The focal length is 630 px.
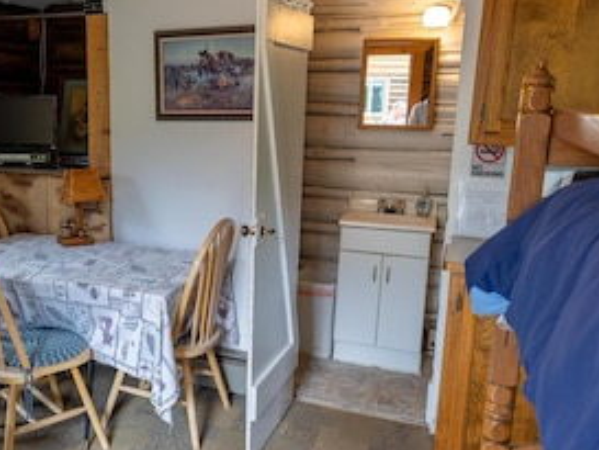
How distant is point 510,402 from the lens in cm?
138

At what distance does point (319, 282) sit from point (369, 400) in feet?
2.63

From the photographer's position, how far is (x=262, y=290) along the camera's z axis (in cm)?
273

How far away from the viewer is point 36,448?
2.54 m

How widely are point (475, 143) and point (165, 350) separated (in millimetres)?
1432

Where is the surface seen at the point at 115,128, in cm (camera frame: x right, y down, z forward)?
(-105, -55, 339)

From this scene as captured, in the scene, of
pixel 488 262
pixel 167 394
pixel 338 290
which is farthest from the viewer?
pixel 338 290

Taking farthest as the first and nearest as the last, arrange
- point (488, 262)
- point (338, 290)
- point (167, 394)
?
point (338, 290) > point (167, 394) > point (488, 262)

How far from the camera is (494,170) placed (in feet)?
9.85

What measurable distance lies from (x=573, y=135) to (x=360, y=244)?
2.37 meters

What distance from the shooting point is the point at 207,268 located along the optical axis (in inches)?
102

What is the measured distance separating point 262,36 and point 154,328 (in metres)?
1.21

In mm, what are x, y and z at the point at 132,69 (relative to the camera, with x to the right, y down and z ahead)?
(-923, -856, 3315)

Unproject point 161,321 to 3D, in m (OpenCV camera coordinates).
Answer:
(-0.56, 0.38, 2.42)

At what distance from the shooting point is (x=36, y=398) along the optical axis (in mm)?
2847

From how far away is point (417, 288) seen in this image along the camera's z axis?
12.0ft

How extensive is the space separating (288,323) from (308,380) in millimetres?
521

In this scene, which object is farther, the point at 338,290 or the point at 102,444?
the point at 338,290

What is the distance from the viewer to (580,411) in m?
0.72

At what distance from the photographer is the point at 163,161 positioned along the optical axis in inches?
132

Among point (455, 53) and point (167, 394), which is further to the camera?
point (455, 53)

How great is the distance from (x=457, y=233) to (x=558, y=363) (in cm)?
228
